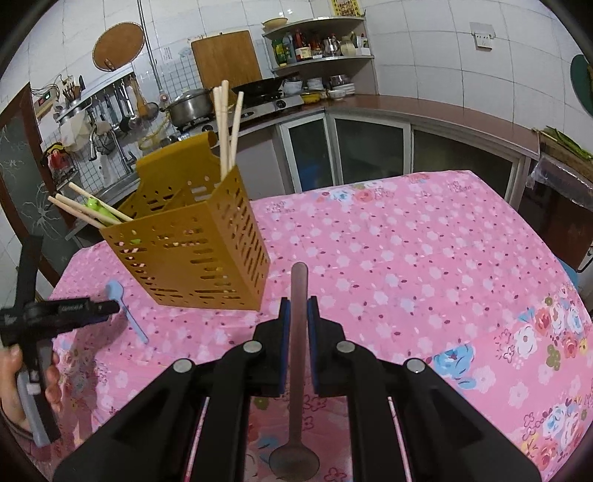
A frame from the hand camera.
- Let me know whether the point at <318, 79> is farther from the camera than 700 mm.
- yes
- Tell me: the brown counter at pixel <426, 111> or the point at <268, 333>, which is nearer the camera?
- the point at <268, 333>
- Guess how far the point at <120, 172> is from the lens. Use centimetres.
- ~110.4 cm
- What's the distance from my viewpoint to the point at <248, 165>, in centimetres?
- ~113.7 cm
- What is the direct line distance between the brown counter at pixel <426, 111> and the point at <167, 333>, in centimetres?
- ~113.1 cm
